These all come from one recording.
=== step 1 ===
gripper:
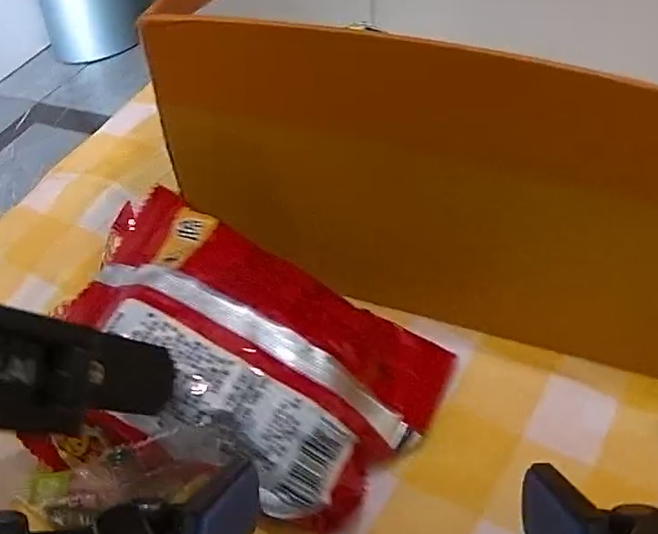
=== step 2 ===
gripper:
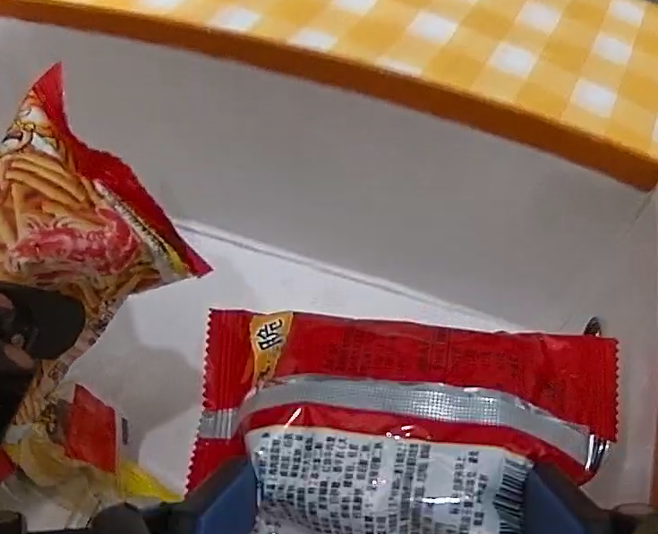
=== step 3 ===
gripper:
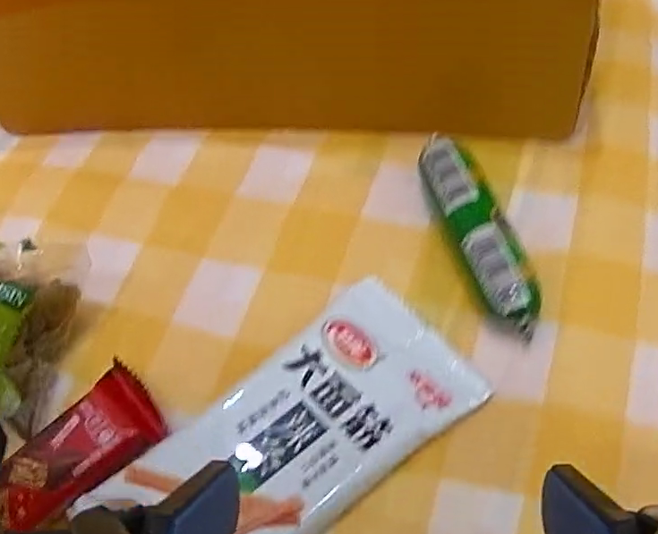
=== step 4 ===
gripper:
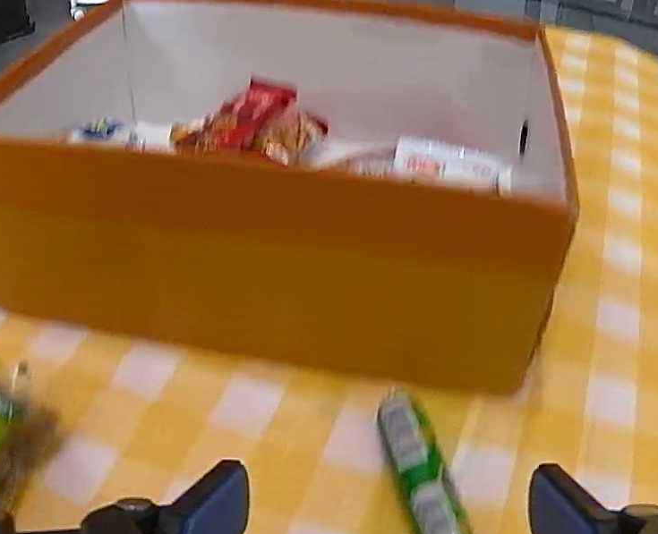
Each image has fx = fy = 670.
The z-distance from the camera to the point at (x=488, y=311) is 281 mm.
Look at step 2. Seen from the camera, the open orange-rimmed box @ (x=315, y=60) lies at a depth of 213 mm.
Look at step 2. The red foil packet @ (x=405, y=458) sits 138 mm from the camera.
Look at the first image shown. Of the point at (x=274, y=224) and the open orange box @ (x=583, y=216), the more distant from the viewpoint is the point at (x=274, y=224).
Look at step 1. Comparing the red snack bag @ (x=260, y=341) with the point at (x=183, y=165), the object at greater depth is the point at (x=183, y=165).
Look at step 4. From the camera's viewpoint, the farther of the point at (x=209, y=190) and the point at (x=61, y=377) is the point at (x=61, y=377).
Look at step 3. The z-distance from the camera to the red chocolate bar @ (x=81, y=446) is 212 mm.
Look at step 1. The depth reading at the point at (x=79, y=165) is 351 mm.
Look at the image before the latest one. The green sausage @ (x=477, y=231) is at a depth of 234 mm.
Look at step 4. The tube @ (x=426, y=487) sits 256 mm from the camera.
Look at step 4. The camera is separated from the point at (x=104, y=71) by 442 mm.
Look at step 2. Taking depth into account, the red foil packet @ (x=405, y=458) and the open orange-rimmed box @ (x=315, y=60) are 133 mm apart.
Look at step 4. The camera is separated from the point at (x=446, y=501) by 250 mm.
